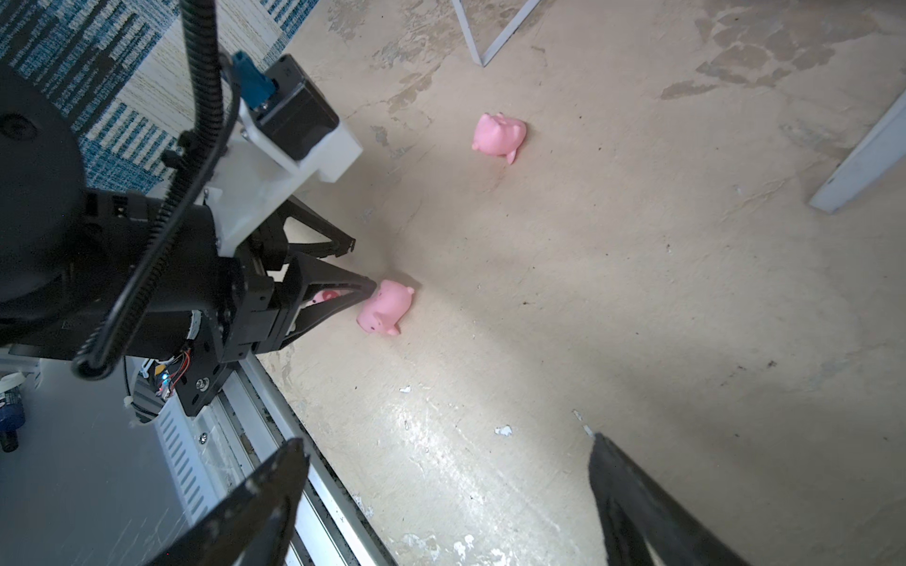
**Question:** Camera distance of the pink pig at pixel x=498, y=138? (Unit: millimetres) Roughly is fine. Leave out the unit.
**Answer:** 248

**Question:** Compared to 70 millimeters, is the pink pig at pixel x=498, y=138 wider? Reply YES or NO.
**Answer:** NO.

